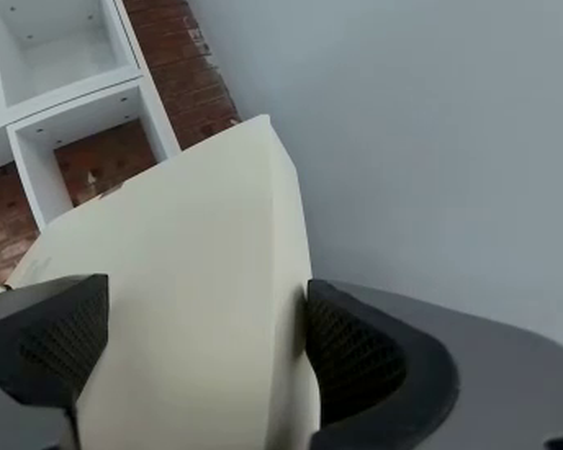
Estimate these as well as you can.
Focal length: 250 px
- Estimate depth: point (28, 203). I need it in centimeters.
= 47.6
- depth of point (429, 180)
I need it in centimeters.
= 42.8
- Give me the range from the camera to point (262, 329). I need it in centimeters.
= 7.3
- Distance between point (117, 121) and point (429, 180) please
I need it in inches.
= 27.5
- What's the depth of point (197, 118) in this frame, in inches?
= 28.3
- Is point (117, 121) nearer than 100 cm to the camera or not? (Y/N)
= Y
